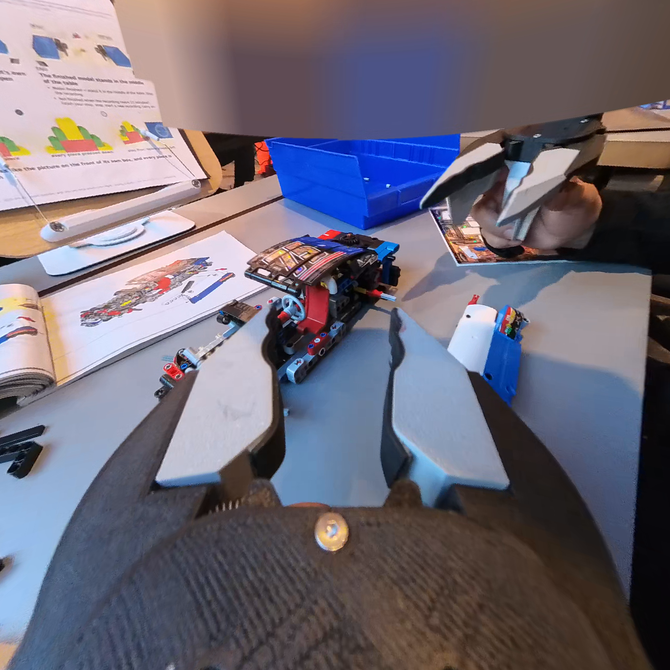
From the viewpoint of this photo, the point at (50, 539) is 159 mm away.
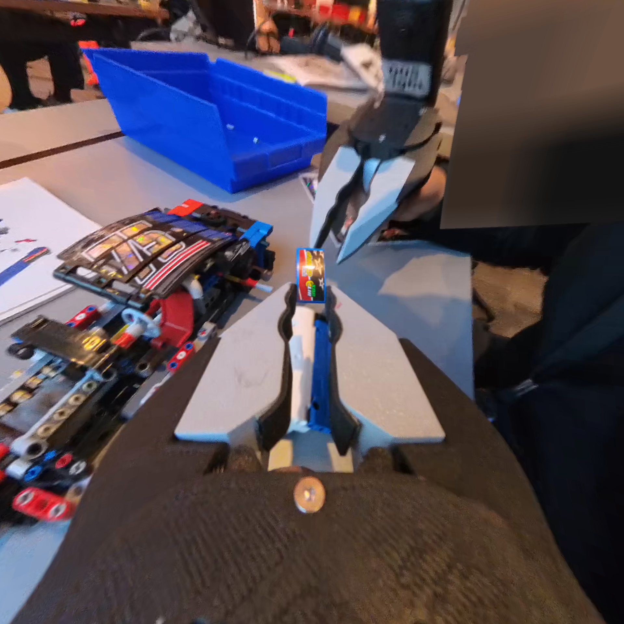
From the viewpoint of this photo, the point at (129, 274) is 153 mm away.
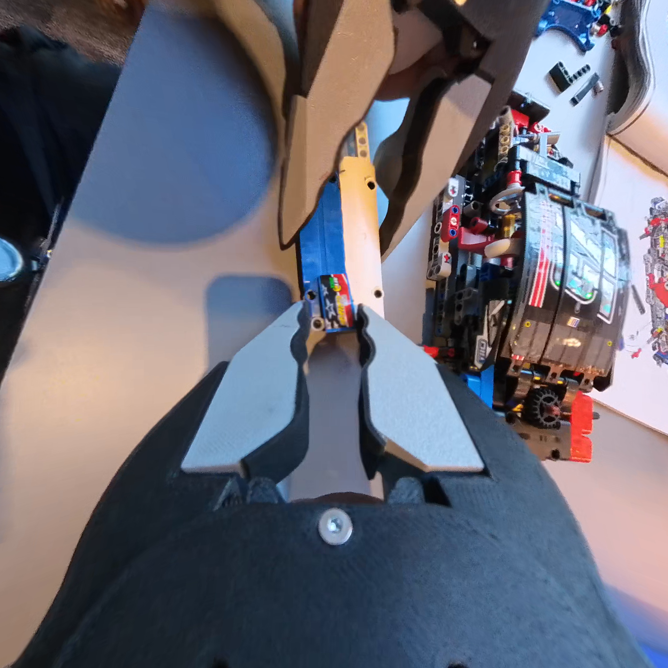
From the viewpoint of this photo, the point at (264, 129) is 177 mm away.
